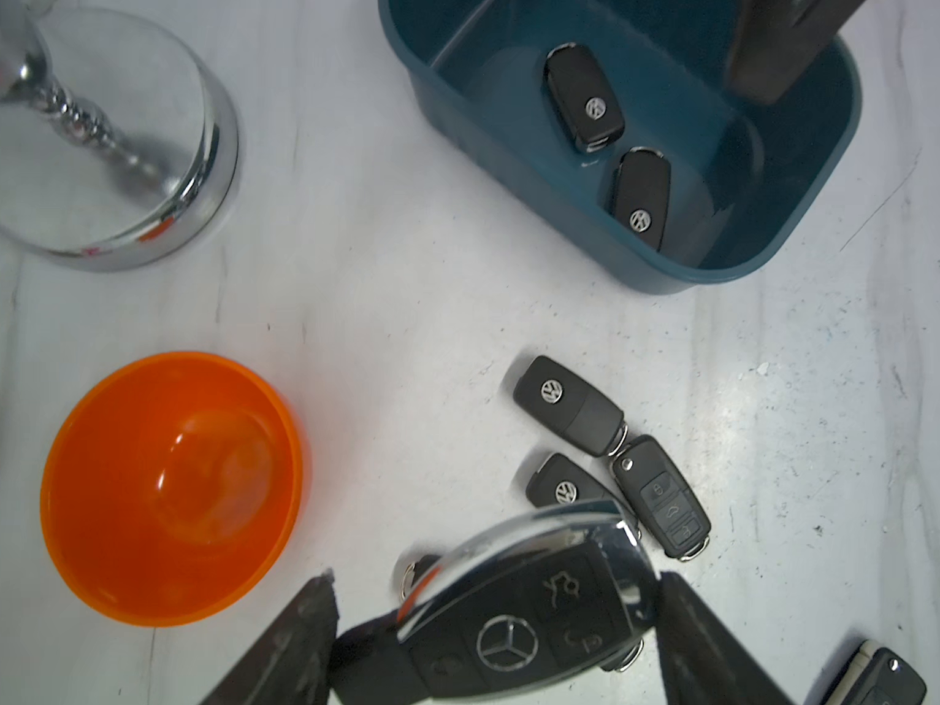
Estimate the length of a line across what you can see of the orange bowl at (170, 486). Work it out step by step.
True size ≈ 11.2 cm
Edge pixels: (58, 433), (284, 546)
Size in the image = √((284 − 58)² + (546 − 433)²) = 253 px
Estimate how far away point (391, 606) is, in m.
0.232
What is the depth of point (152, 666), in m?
0.223
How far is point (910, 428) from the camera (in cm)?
26.2
